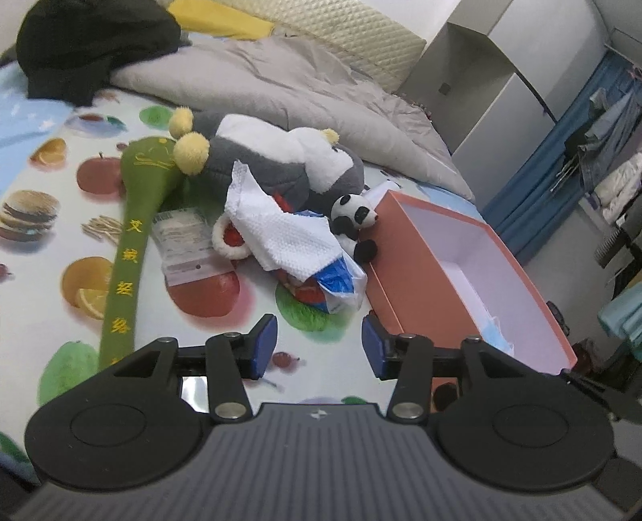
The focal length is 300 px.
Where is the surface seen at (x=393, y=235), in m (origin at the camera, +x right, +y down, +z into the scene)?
(0.097, -0.022, 0.393)

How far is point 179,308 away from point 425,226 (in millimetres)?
403

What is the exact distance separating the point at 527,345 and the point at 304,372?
0.446 meters

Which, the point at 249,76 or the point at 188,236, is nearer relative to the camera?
the point at 188,236

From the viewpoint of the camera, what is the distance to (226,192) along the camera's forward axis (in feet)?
1.138

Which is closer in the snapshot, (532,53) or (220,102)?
(220,102)

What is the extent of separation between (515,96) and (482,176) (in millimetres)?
731

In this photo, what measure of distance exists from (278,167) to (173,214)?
146mm

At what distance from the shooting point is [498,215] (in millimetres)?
2267

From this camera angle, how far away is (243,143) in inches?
13.86

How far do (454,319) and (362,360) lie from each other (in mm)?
117

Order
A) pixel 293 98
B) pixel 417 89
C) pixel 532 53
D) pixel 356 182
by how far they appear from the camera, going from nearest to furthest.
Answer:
1. pixel 356 182
2. pixel 293 98
3. pixel 532 53
4. pixel 417 89

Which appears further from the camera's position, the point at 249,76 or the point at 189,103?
the point at 249,76

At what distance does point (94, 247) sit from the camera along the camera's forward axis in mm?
261

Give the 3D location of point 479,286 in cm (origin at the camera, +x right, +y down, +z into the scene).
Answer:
(33.9, 7.5, 57.4)

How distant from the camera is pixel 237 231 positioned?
0.344m

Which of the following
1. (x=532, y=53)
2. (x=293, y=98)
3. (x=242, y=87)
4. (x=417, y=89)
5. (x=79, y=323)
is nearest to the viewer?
(x=79, y=323)

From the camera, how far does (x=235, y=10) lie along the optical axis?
1.282 m

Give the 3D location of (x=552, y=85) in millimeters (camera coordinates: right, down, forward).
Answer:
(1695, -1208, 1431)

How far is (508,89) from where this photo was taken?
1503 millimetres

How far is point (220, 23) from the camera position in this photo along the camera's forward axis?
1198 millimetres

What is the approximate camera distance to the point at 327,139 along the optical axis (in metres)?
0.451

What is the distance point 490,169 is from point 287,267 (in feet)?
7.576
